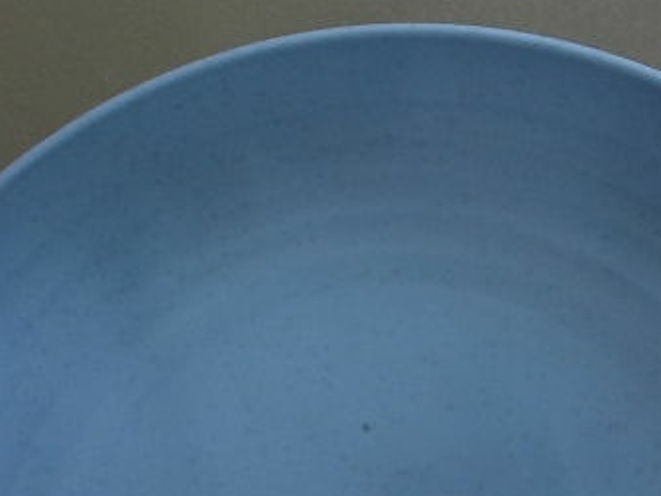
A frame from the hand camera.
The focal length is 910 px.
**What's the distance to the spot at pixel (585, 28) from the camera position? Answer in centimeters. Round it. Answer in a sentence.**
That's 20 cm.

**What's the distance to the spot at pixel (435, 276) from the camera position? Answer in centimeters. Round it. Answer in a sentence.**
That's 18 cm.

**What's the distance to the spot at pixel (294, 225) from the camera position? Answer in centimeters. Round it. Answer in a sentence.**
That's 19 cm.

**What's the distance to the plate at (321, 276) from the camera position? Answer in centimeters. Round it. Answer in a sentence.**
That's 19 cm.

